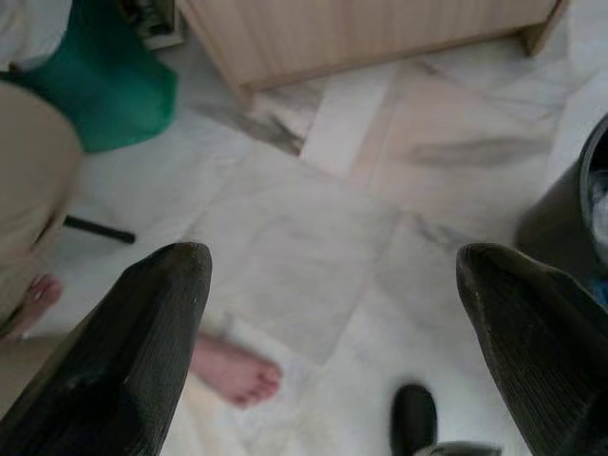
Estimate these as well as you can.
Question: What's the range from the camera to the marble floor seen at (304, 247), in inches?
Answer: 28.7

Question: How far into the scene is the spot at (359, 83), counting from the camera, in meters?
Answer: 0.797

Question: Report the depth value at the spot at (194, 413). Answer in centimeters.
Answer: 68.6

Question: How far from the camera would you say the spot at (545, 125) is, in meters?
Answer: 0.731

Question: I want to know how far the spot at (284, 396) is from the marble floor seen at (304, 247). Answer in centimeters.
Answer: 26.1

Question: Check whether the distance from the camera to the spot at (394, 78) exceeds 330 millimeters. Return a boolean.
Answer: True

